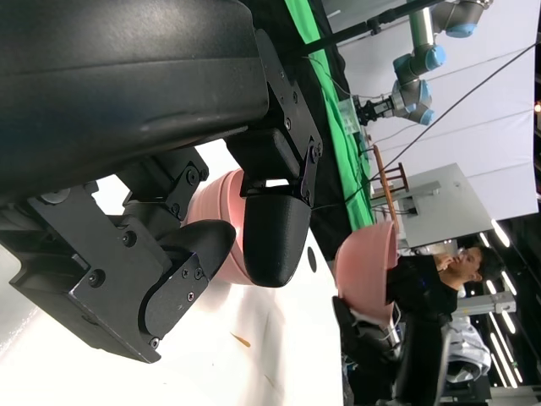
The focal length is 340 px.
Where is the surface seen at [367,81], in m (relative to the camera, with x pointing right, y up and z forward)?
(0.572, 0.755, 2.073)

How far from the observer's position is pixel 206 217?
312 mm

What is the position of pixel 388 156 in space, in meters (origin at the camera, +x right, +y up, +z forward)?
(0.808, 0.330, 2.390)

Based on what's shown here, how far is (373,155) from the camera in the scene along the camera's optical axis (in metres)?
1.876

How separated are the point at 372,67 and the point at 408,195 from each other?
814 millimetres

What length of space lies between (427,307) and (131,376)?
0.258 meters

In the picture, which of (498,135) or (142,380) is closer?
(142,380)

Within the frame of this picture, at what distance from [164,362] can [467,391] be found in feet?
9.604

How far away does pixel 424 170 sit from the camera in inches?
98.71

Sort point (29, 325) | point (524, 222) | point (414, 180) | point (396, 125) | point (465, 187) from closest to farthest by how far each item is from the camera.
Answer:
point (29, 325), point (465, 187), point (414, 180), point (396, 125), point (524, 222)

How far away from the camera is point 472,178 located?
2503mm

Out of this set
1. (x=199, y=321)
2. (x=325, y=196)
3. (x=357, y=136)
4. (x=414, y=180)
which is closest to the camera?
(x=199, y=321)

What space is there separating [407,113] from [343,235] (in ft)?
2.526

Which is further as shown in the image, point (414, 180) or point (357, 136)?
point (414, 180)

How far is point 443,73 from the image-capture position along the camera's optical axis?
2.139 meters

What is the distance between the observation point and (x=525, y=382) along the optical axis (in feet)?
12.887

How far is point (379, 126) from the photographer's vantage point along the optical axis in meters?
2.259

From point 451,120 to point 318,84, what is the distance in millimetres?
1738

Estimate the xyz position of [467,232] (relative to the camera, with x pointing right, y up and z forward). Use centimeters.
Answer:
(91.4, -13.8, 157.9)

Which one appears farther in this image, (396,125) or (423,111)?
(396,125)

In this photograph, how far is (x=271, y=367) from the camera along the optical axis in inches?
16.96

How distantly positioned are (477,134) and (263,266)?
265.2cm

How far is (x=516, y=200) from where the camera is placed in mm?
2555
